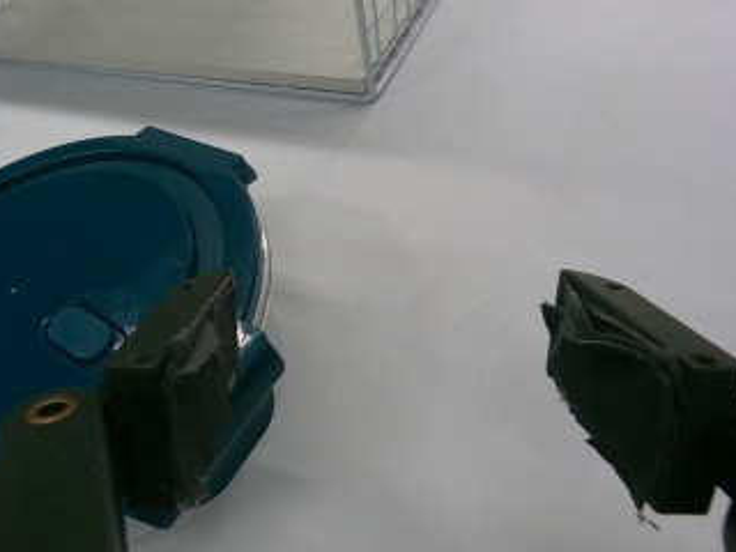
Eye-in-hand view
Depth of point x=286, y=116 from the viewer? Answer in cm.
29.7
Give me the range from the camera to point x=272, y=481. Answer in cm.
17.3
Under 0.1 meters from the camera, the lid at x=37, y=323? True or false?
false
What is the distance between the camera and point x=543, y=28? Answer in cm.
30.9
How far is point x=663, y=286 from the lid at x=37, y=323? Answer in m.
0.231
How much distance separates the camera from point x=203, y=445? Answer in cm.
7.9
